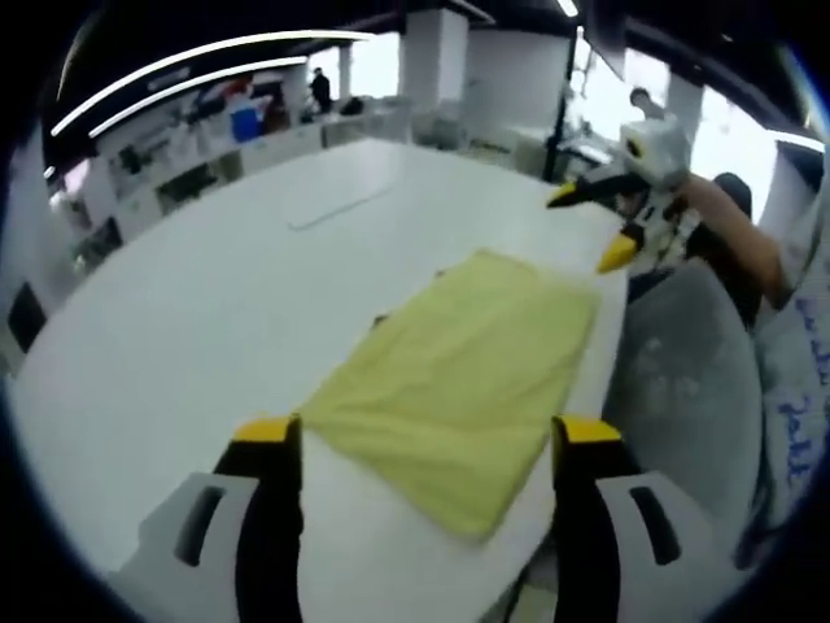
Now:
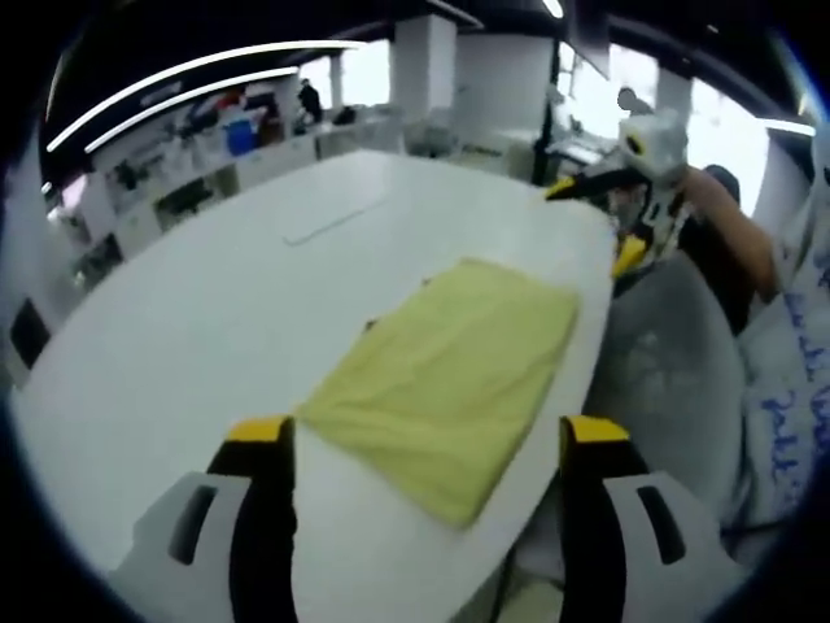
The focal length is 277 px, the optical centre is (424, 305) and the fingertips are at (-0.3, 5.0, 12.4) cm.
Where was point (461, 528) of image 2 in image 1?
[478, 543]
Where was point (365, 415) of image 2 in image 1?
[371, 419]
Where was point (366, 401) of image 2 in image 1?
[372, 404]
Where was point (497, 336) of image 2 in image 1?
[515, 335]
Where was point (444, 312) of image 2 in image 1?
[458, 307]
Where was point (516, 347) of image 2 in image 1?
[535, 347]
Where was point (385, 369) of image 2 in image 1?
[395, 367]
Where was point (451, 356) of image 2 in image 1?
[467, 355]
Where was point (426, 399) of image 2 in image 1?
[439, 401]
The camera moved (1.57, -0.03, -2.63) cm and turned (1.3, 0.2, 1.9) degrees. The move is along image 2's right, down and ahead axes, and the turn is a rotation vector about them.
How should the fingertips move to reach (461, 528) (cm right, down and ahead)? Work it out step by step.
Match in image 1: (478, 543)
Lens distortion: too large to triangulate
Depth: about 18.0 cm
Right of the camera: about 3.2 cm
Down from the camera: about 19.3 cm
From the fingertips = (right, down, depth) - fingertips = (3.2, 19.3, 18.0) - (-0.3, 5.0, 12.4) = (3.5, 14.3, 5.6) cm
Is that point where the fingertips would close? no
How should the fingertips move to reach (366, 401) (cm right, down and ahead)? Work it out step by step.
Match in image 1: (372, 404)
Lens distortion: too large to triangulate
Depth: about 27.1 cm
Right of the camera: about -6.0 cm
Down from the camera: about 10.0 cm
From the fingertips = (right, down, depth) - fingertips = (-6.0, 10.0, 27.1) - (-0.3, 5.0, 12.4) = (-5.7, 5.0, 14.7) cm
Is that point where the fingertips would close? no
